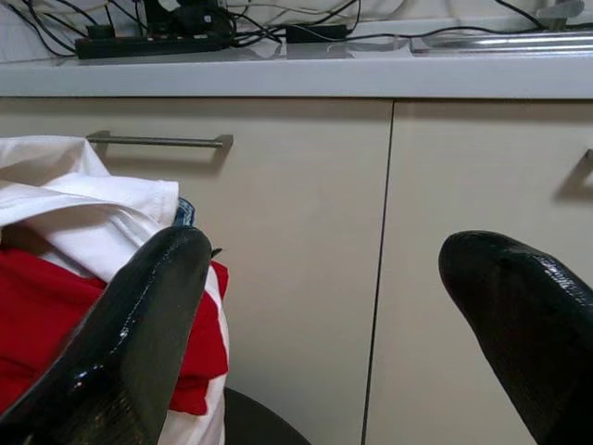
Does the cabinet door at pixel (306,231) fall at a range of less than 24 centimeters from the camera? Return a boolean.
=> False
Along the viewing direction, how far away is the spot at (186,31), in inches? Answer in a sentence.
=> From the viewpoint of this photo, the spot at (186,31) is 27.0 inches away.
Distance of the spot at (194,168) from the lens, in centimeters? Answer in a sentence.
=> The camera sees the spot at (194,168) at a depth of 47.9 centimeters.
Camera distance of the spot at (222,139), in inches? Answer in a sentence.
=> Looking through the camera, the spot at (222,139) is about 17.3 inches away.
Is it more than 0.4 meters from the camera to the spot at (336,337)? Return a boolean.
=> True
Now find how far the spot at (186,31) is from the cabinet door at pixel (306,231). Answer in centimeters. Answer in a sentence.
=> The estimated distance from the spot at (186,31) to the cabinet door at pixel (306,231) is 46.9 centimeters.
